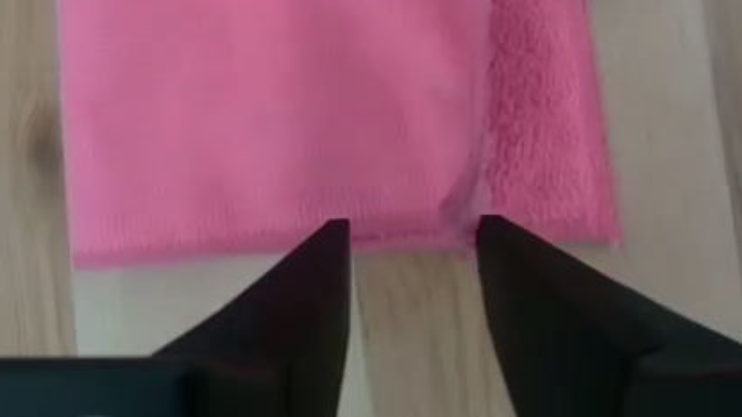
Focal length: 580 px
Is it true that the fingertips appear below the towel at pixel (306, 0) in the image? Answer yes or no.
Yes
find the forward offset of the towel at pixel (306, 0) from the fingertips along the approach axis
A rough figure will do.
6 centimeters
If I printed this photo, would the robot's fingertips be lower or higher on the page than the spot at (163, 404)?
Higher
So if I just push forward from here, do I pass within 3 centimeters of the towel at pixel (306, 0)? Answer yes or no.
No
